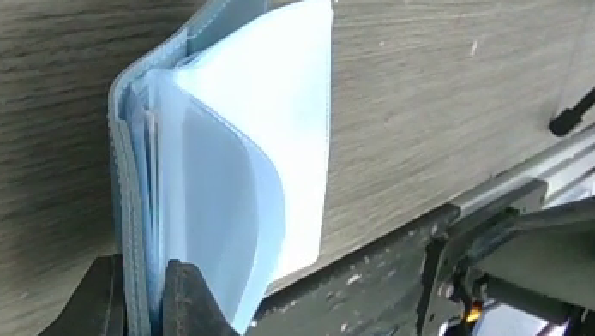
For this image, determine the depth of pixel (150, 306). In centimetres, please. Round it. -> Roughly 12 cm.
Can you estimate how far pixel (172, 208) is from pixel (259, 136) in centimetres? Round it. -> About 6 cm apart.
Looking at this photo, what's the depth of pixel (259, 136) in centimetres? Round it. -> Around 20 cm.
Is the camera more than 20 cm away from pixel (88, 321)? Write 1 for yes and 0 for no. -> 0
How far away does pixel (172, 208) sit from the point where this was shot in centimetres? Round it. -> I'd estimate 15 cm.
In the actual world, pixel (0, 189) is how far from pixel (395, 295) in centimetres? Round it. -> Looks like 31 cm.
I need to know: is pixel (0, 189) over 8 cm from the camera? Write 1 for yes and 0 for no. -> 1
